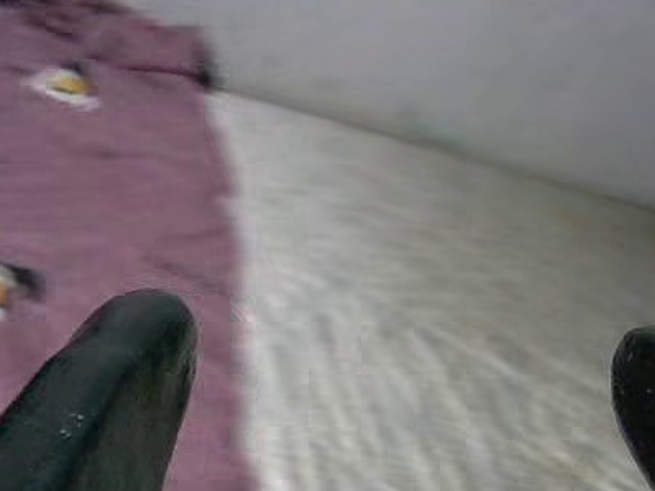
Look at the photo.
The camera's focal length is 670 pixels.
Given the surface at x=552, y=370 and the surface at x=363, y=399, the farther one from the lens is the surface at x=552, y=370.
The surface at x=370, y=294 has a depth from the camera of 85.8 cm.
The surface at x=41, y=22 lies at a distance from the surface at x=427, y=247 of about 69.8 cm.
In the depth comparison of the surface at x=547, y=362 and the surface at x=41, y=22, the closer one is the surface at x=547, y=362.
